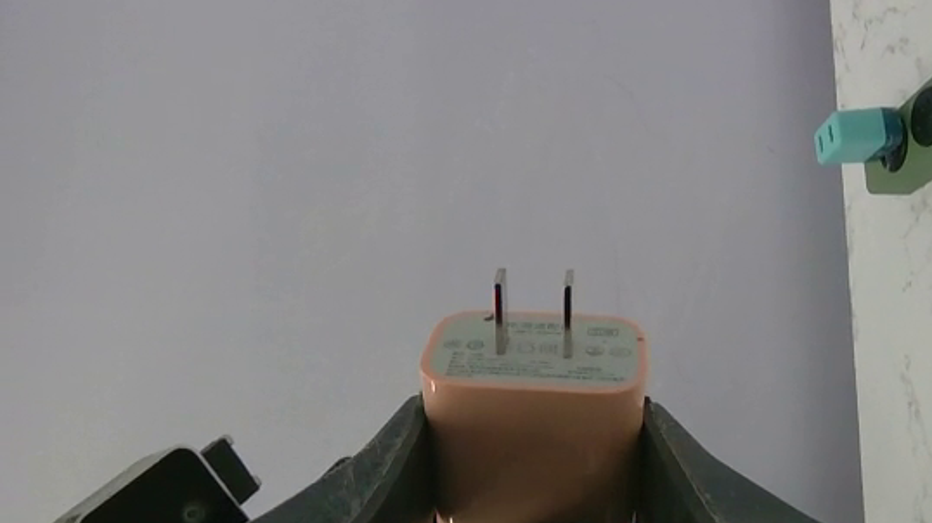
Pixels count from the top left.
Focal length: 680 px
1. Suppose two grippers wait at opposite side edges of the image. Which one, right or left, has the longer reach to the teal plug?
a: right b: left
b
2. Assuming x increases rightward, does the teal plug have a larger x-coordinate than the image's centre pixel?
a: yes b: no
a
